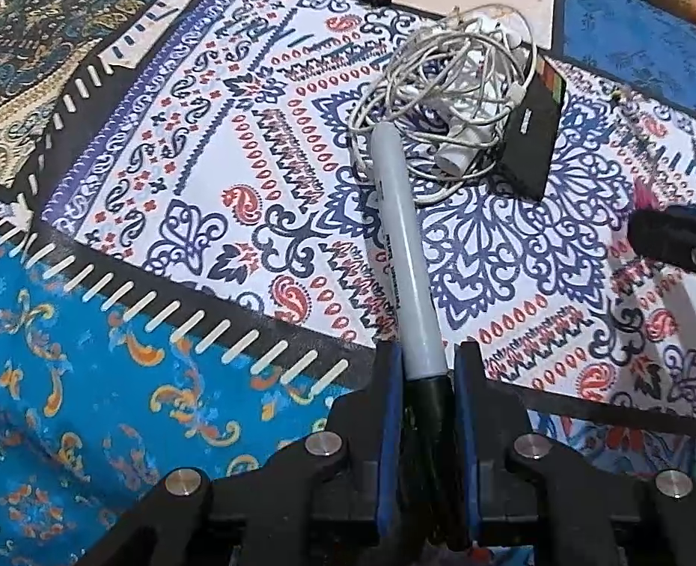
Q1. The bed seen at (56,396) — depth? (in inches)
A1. 5.4 in

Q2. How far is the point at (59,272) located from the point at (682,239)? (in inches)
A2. 8.5 in

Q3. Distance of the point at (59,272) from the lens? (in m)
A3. 0.151 m

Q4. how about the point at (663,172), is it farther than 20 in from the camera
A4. no

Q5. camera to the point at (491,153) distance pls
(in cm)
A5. 16.3 cm

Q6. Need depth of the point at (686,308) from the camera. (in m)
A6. 0.149 m

